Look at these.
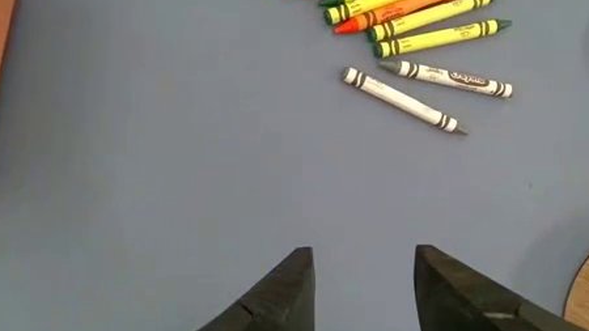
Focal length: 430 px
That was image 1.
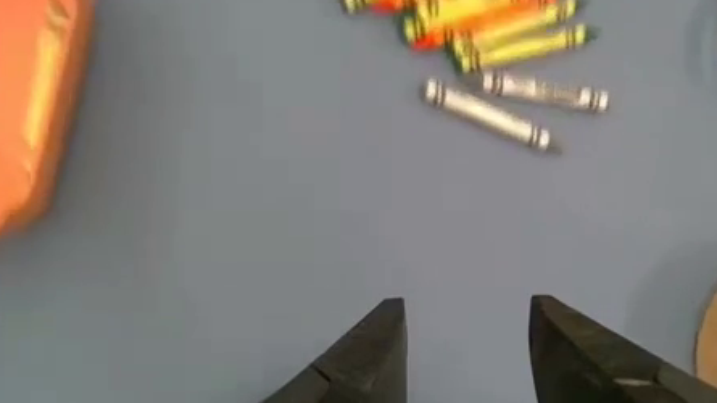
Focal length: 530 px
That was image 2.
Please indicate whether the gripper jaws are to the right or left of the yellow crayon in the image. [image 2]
Left
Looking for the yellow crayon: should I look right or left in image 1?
Right
